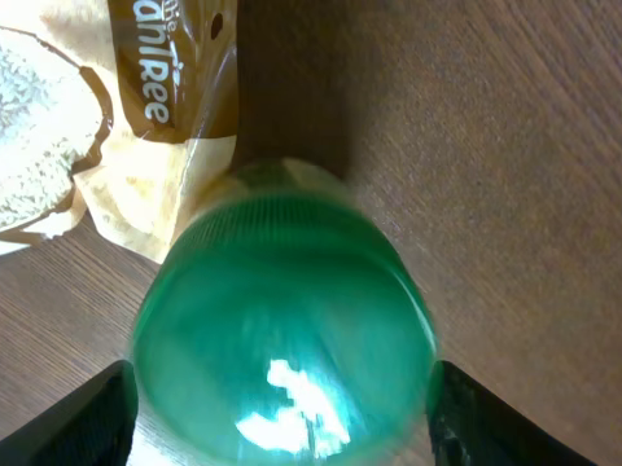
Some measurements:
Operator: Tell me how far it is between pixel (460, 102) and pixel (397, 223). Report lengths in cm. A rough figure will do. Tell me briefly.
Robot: Roughly 6 cm in a straight line.
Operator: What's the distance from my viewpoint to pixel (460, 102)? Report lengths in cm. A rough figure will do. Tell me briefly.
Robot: 19 cm, roughly.
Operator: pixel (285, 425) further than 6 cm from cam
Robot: yes
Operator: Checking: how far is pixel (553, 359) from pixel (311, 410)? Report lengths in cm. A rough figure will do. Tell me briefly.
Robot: Roughly 20 cm.
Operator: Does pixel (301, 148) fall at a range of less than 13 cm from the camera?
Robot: no
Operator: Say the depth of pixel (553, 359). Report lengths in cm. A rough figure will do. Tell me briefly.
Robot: 24 cm.
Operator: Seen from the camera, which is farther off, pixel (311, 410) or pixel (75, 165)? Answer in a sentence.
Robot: Pixel (75, 165) is farther.
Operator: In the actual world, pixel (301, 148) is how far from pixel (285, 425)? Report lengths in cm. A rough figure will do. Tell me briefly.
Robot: approx 12 cm
